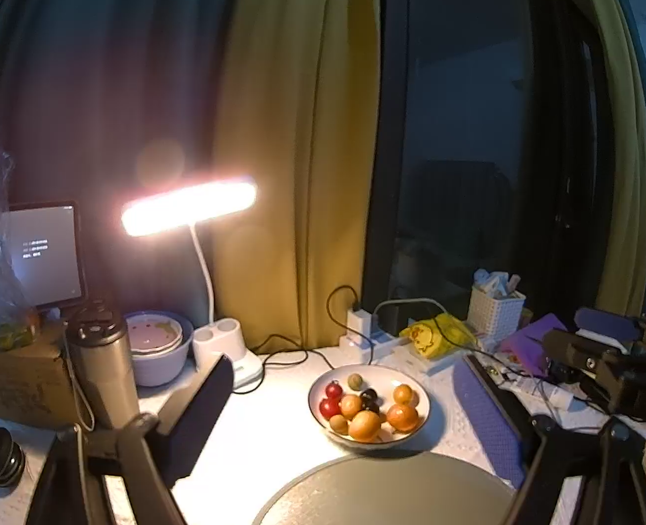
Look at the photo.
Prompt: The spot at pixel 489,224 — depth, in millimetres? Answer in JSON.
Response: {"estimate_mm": 806}

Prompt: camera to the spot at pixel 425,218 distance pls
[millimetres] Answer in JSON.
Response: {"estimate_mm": 683}

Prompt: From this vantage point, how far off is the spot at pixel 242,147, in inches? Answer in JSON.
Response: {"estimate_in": 16.2}

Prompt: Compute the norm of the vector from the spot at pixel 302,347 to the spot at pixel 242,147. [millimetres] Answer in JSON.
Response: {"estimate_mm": 387}

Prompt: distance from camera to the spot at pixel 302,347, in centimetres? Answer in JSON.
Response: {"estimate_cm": 58.9}

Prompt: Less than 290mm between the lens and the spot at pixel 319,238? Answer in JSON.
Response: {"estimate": false}

